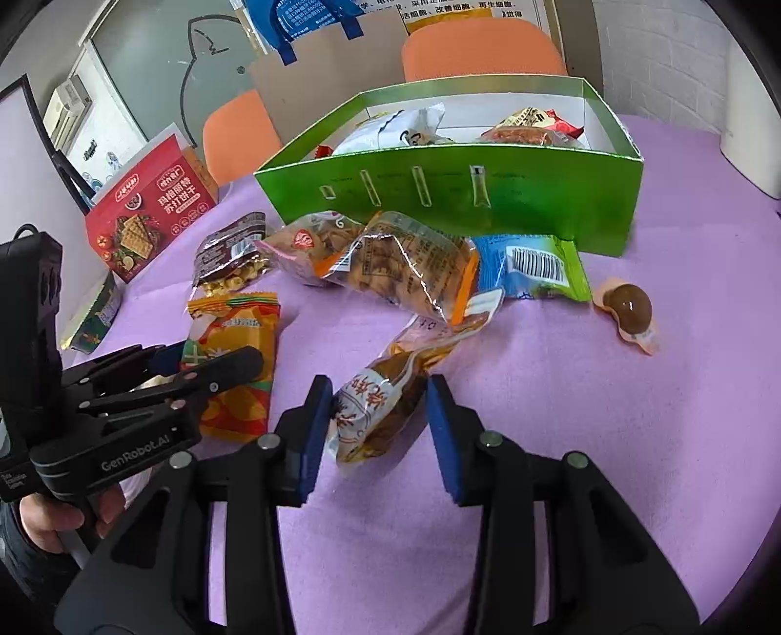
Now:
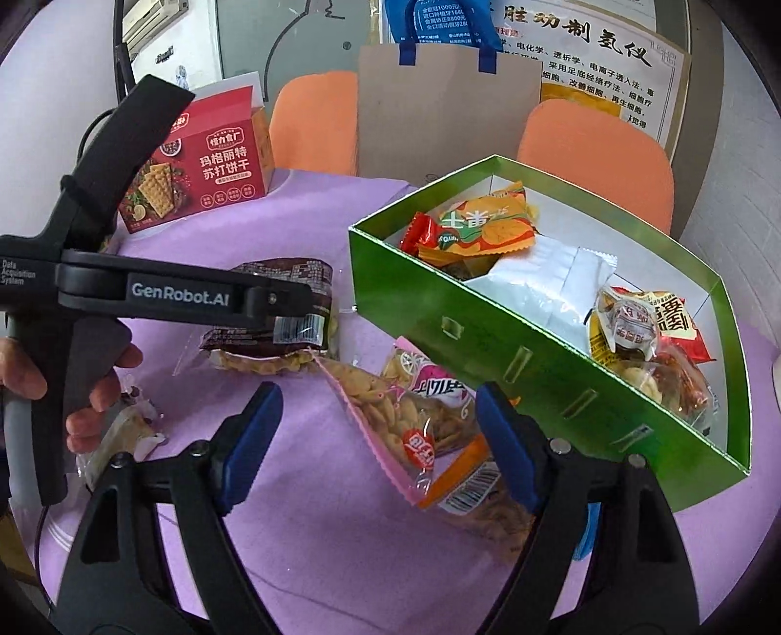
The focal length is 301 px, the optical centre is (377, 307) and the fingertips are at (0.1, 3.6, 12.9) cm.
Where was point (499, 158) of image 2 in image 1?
[365, 92]
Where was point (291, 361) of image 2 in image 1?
[249, 270]
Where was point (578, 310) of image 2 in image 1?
[395, 136]
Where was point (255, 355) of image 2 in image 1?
[224, 275]
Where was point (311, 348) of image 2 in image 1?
[258, 253]
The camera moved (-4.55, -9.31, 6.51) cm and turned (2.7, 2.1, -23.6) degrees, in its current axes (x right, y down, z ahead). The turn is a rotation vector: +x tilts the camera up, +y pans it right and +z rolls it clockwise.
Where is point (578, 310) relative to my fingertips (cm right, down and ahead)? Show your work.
Same point in image 1: (395, 136)
Lens distortion: too large to triangulate
Estimated depth ≈ 11.6 cm
Right of the camera ≈ 9.3 cm
Down from the camera ≈ 0.1 cm
Offset = (right, down, depth) − fingertips = (9.3, 0.1, 11.6) − (0.1, 3.6, 12.9) = (9.2, -3.5, -1.3) cm
Between the fingers? no
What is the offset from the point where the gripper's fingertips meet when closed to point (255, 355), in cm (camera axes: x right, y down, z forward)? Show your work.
Same point in image 1: (224, 275)
Lens distortion: too large to triangulate
Estimated depth ≈ 15.9 cm
Right of the camera ≈ -6.9 cm
Down from the camera ≈ 2.7 cm
Offset = (right, down, depth) − fingertips = (-6.9, 2.7, 15.9) − (0.1, 3.6, 12.9) = (-7.0, -0.9, 3.0) cm
Between the fingers? no
